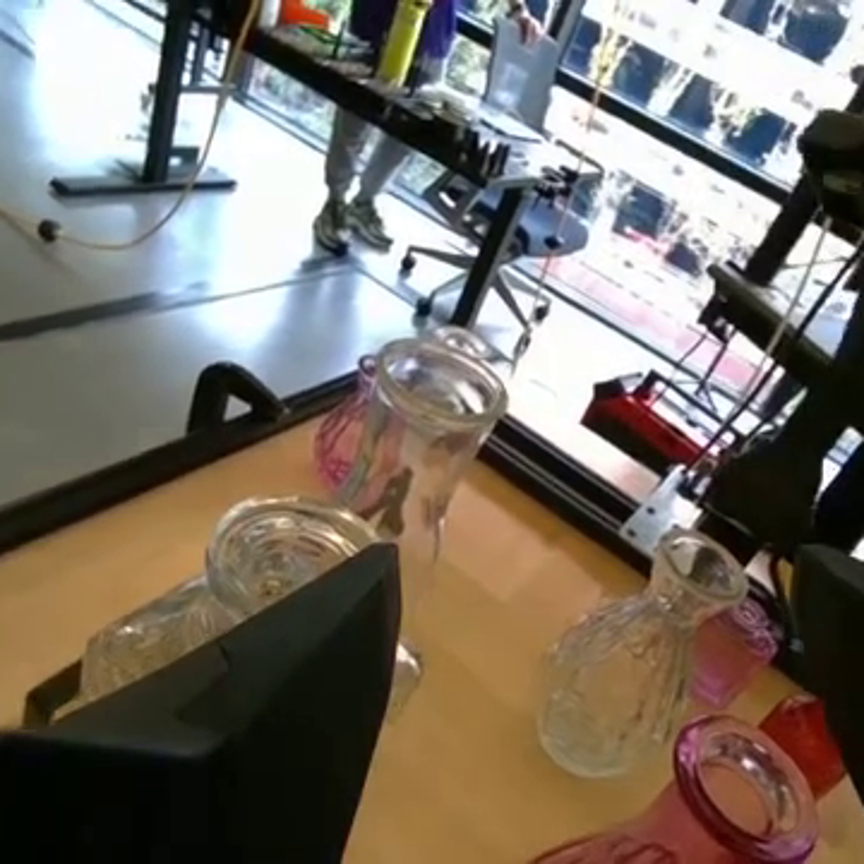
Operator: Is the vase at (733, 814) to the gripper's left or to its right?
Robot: Right
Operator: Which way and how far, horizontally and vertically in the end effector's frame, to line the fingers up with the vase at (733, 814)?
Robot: 3.6 centimeters right / 7.9 centimeters down
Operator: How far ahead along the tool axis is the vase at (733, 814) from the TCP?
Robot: 3.4 centimeters
